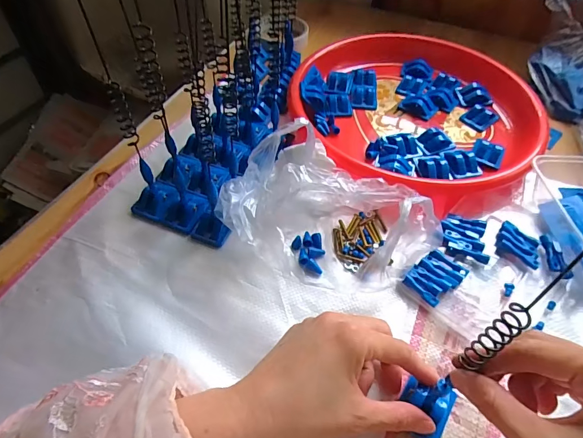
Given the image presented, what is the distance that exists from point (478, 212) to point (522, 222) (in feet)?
0.162

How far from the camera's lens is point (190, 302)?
328 millimetres

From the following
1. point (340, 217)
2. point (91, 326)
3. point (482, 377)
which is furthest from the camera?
point (340, 217)

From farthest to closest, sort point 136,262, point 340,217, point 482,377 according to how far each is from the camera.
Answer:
point 340,217 → point 136,262 → point 482,377

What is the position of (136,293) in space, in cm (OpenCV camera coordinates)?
(-13.4, 6.4, 32.8)

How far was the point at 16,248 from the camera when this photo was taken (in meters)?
0.350

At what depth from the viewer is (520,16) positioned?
63.3cm

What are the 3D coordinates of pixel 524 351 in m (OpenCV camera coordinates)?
(0.125, 0.071, 0.206)

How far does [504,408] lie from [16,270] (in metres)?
0.385

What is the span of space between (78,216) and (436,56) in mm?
514

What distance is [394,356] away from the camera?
0.847 ft

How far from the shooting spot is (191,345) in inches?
11.80

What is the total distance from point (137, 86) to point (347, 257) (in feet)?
3.054

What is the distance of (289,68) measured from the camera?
0.540m

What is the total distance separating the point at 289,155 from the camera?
0.407 m

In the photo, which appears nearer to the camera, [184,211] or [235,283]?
[235,283]

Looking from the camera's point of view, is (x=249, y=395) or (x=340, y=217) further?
(x=340, y=217)

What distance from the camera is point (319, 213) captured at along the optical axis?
39.6 cm

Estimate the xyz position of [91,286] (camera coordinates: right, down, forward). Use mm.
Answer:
(-173, 58, 327)

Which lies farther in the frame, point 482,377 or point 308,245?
point 308,245

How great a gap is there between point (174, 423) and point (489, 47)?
709 millimetres

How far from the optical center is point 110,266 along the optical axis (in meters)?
0.343

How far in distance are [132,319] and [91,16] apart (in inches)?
35.36
